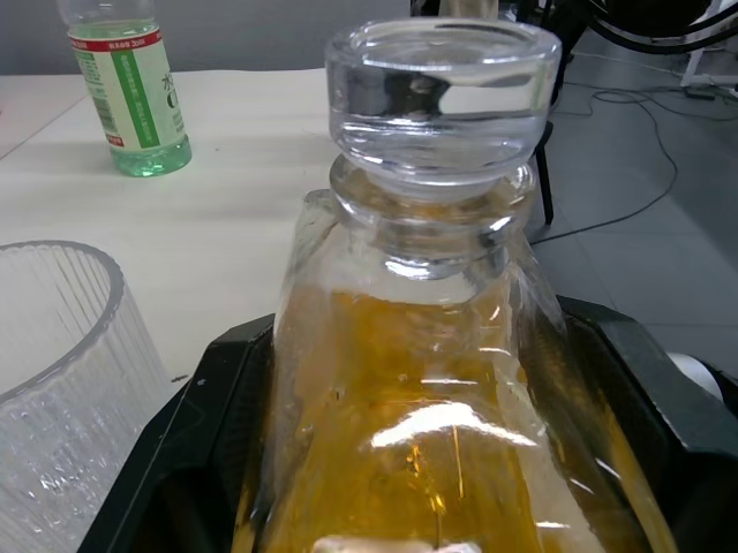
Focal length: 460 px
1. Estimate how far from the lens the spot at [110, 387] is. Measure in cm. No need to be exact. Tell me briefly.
From where the picture was taken, the spot at [110, 387] is about 11 cm away.
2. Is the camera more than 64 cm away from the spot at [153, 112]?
No.
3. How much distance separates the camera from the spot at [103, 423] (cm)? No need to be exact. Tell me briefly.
From the lens, the spot at [103, 423] is about 11 cm away.
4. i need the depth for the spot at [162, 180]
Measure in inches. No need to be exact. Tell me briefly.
Looking through the camera, the spot at [162, 180] is about 14 in away.
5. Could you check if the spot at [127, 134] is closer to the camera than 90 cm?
Yes.
